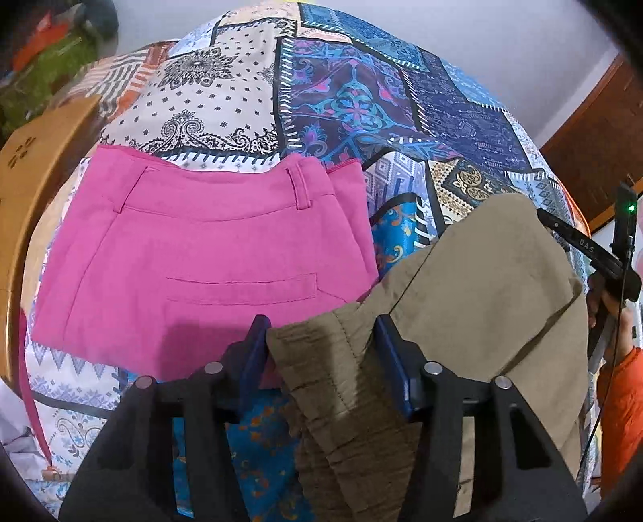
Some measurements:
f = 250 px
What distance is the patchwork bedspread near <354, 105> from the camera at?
25.2 centimeters
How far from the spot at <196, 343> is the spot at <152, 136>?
19.6 centimeters
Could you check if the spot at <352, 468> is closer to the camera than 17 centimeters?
Yes
